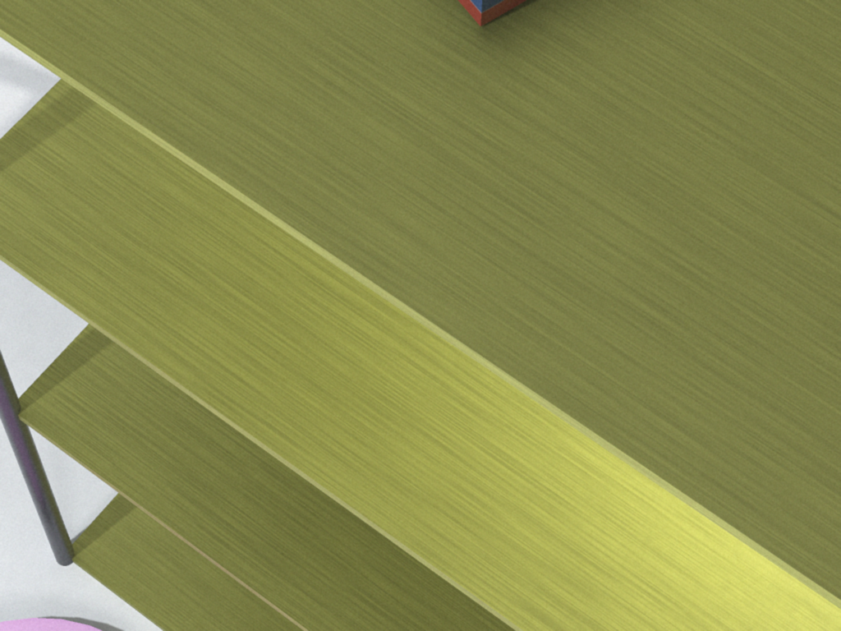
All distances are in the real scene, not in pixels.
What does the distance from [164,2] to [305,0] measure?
0.152ft

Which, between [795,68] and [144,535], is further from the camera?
[144,535]

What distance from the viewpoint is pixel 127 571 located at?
1.244 meters

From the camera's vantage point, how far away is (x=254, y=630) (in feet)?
4.029

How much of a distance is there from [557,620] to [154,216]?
0.788 feet

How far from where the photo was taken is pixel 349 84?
68.8 cm

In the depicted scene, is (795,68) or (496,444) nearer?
(795,68)

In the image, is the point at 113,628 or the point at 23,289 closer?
the point at 113,628

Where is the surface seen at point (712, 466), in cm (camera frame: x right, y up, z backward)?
(8.5, -4.4, -62.8)

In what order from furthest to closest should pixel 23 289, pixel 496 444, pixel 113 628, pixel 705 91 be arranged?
1. pixel 23 289
2. pixel 113 628
3. pixel 496 444
4. pixel 705 91

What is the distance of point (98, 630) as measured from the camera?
121.7 cm

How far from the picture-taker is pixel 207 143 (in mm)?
678

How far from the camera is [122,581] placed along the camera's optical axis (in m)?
1.241

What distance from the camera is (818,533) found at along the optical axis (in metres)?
0.618

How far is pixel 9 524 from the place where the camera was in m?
1.263

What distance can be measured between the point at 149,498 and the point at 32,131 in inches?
8.63

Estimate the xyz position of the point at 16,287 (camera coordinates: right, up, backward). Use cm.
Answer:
(-25.1, 1.8, -133.6)

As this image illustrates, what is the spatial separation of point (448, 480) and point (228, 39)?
224 millimetres

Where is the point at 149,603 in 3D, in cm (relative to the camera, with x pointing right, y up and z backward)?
(-15.6, -16.6, -123.5)

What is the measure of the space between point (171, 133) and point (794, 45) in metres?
0.203

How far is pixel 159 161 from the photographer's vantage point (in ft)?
2.976

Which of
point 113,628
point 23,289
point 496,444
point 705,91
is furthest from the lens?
point 23,289
